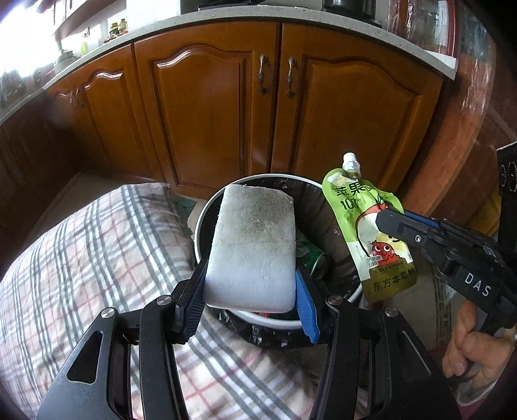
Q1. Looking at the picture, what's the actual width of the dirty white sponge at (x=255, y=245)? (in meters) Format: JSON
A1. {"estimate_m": 0.047}

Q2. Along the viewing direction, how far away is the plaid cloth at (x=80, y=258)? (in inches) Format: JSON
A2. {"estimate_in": 7.9}

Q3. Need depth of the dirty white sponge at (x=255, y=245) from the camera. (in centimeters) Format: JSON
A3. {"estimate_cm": 11.0}

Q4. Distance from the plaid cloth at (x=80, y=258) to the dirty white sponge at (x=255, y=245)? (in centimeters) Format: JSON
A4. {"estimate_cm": 25.9}

